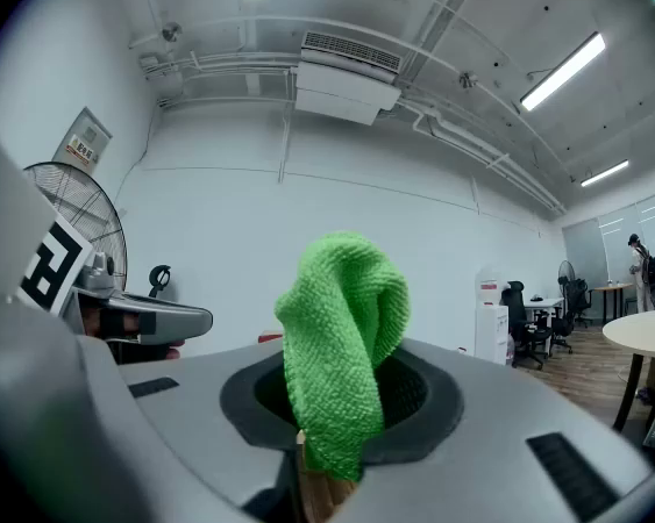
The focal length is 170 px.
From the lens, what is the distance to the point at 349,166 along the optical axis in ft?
5.659

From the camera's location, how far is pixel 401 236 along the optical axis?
1680 millimetres

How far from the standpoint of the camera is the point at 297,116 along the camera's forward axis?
1.750 meters

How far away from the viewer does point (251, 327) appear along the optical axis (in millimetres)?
1373

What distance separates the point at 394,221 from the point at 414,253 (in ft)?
1.298

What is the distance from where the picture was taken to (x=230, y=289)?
4.573ft

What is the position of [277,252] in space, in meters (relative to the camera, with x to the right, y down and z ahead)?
(-0.428, -0.071, 1.491)

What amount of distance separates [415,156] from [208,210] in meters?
2.487

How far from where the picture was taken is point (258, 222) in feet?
4.943

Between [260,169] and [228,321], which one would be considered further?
[260,169]

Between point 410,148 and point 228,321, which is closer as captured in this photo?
point 228,321

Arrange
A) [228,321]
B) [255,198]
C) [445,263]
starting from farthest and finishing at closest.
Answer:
[445,263], [255,198], [228,321]

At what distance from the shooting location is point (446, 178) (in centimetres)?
192.1

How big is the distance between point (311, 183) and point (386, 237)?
3.030ft

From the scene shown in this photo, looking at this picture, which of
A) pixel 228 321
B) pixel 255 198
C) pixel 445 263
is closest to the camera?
pixel 228 321

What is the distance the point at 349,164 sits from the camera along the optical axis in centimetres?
172.8

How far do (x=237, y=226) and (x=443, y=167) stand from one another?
2.660 metres

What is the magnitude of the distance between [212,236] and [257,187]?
61.1 cm

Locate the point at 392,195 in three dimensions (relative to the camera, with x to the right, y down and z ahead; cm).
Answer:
(70.1, -71.0, 174.1)

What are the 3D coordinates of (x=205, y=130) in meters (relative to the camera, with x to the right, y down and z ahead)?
(-1.479, -1.480, 1.542)

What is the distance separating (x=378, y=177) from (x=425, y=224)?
747mm

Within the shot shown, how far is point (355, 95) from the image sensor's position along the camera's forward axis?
128.6 centimetres

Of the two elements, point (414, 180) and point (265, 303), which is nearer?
point (265, 303)
